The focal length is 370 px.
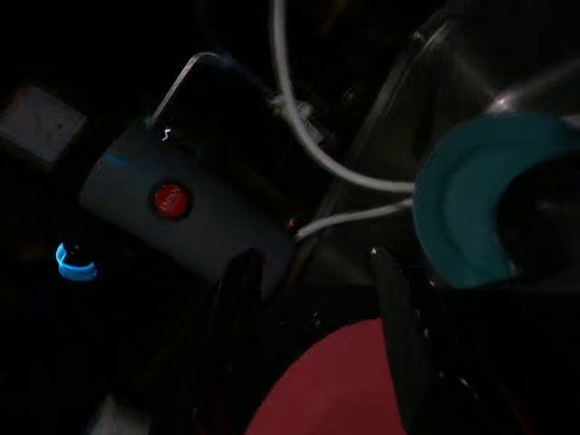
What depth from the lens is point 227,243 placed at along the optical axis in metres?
0.413

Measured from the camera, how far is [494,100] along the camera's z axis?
21.02 inches

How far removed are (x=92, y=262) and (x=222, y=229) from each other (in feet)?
0.693

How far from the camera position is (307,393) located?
0.780 ft

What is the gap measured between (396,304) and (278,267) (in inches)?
13.80

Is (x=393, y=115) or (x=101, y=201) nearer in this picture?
(x=101, y=201)

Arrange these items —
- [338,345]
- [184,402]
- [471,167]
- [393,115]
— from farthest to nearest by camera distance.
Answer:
[393,115] > [471,167] > [338,345] > [184,402]

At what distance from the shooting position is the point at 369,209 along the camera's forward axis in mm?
494

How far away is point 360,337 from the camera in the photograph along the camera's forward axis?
22.3 centimetres

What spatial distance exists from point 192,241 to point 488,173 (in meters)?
0.312

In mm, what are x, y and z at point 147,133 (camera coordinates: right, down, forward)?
(-162, -91, 402)

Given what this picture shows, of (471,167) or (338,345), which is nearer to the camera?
(338,345)

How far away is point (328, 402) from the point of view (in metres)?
0.224

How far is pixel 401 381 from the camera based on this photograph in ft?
0.276

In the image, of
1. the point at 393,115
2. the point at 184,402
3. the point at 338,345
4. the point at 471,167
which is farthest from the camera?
the point at 393,115

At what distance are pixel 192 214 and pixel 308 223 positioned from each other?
0.179 m

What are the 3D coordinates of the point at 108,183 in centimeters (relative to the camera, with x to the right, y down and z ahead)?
(-19.4, -3.4, 38.0)

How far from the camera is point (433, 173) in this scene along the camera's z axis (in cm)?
36.8

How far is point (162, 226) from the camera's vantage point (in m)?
0.395

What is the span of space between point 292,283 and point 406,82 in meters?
0.333

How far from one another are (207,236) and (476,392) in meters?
0.368

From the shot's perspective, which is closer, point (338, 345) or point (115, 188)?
point (338, 345)

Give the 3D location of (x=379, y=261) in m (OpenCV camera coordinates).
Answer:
(0.024, 0.013, 0.103)
